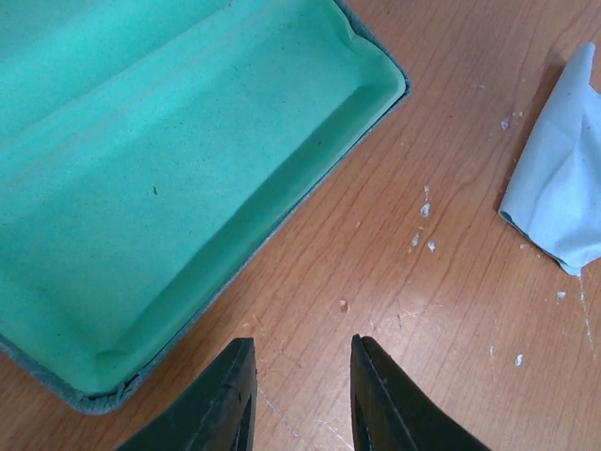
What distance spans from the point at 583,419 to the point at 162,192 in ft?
0.737

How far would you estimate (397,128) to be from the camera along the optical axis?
0.559ft

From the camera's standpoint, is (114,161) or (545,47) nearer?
(114,161)

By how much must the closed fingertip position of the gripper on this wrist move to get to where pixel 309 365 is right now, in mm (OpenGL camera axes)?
(3, -16, -38)

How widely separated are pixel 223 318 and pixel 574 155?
216mm

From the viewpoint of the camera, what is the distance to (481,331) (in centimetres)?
16.7

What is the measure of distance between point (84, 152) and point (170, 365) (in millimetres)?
72

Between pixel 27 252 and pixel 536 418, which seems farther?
pixel 536 418

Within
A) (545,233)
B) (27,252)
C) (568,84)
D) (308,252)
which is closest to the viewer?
(27,252)

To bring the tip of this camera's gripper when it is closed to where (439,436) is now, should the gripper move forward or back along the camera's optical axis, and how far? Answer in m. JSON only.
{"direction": "back", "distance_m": 0.042}

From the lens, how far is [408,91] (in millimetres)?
152

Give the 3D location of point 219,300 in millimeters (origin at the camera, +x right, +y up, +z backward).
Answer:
(-27, -25, -125)

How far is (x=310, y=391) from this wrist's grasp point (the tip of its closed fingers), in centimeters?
4.3

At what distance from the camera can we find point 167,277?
0.118 m

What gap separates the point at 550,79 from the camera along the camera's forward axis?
0.227 metres

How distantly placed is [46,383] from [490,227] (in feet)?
0.613

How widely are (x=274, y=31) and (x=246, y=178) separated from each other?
0.066 metres

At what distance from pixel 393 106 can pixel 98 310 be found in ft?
0.419

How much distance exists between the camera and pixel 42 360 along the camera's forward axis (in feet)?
0.303

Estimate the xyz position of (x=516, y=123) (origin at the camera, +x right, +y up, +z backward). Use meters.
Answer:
(0.123, 0.058, -0.205)

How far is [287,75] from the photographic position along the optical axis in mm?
150

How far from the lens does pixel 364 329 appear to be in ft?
0.473

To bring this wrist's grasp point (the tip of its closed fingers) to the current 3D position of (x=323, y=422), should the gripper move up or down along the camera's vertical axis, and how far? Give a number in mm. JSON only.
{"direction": "down", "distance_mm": 35}

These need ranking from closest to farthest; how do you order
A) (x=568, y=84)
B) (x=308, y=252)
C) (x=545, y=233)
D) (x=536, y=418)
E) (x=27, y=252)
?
(x=27, y=252), (x=308, y=252), (x=536, y=418), (x=545, y=233), (x=568, y=84)

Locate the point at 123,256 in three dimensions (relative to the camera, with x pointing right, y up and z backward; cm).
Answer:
(-5.4, -0.9, -11.4)

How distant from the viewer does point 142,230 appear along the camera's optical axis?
0.386 ft

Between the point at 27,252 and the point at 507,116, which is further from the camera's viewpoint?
the point at 507,116
